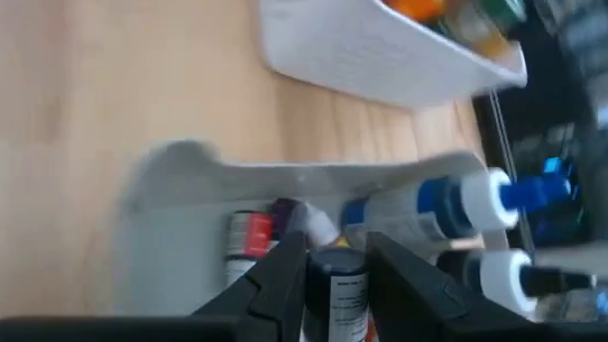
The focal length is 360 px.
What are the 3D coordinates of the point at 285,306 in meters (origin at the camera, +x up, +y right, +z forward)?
(-0.025, -0.003, 0.066)

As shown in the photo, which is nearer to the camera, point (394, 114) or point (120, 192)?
point (120, 192)

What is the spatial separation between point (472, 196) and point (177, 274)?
139 mm

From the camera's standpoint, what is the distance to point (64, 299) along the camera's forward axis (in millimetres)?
135

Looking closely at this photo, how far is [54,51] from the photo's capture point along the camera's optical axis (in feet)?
0.508

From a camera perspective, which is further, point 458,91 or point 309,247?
point 458,91

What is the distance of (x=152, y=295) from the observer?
15.2 cm

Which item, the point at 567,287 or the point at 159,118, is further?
the point at 159,118

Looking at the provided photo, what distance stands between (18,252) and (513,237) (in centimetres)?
40.7

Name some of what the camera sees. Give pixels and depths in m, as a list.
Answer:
- dark bottle (334, 304): 0.089 m
- grey bin (186, 197): 0.162 m

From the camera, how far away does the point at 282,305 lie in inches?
2.52

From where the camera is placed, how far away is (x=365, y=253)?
98mm

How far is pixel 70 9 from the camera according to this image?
163mm

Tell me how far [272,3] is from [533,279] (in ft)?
0.642

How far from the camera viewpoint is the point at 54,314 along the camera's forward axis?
132 mm

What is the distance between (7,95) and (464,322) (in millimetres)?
171

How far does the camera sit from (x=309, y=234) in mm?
190

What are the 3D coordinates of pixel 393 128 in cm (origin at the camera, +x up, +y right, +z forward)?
(3.5, 7.3, 29.8)
